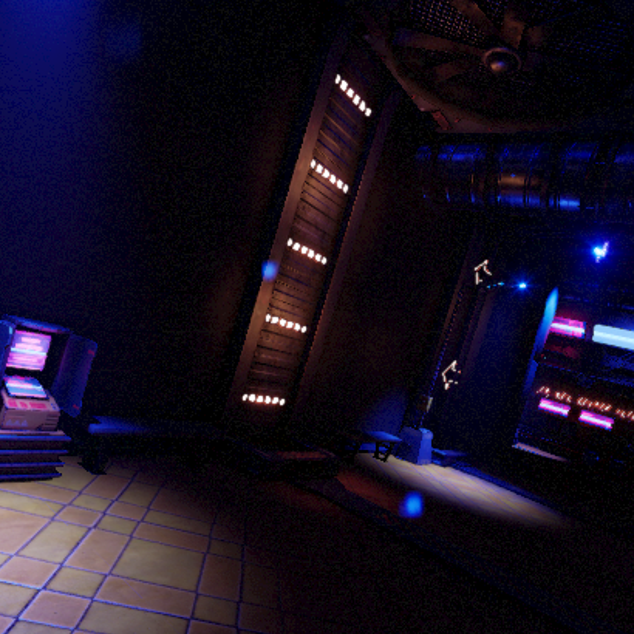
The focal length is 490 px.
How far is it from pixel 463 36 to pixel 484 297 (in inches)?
428

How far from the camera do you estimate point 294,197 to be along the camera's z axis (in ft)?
33.6

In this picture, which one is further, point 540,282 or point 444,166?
point 540,282

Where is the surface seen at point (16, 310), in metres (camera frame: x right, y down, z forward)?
(-4.20, -0.06, 7.12)

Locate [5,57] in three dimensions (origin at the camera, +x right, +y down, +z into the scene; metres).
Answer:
(-3.83, -3.14, 6.62)

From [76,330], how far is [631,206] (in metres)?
11.2

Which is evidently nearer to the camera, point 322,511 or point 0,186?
point 0,186

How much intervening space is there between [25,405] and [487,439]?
23.7 meters

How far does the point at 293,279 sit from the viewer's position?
11.0 metres

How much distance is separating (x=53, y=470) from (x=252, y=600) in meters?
3.35

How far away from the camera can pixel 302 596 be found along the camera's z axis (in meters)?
5.26

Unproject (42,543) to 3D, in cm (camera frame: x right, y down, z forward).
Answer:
(-281, 234, 493)

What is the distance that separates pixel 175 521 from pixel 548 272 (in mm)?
23968

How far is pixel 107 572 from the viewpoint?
185 inches

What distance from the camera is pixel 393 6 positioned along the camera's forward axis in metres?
8.49

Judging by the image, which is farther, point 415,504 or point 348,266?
point 348,266

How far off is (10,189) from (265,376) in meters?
5.77

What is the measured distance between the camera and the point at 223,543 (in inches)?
237

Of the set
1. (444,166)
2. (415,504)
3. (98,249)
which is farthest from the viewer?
(444,166)

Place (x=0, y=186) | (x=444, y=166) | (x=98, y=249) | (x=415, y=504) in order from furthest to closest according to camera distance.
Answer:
(x=444, y=166), (x=415, y=504), (x=98, y=249), (x=0, y=186)

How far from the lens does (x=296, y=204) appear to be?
10301mm

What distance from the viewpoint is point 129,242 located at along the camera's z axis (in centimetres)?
821

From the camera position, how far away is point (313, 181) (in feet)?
35.7
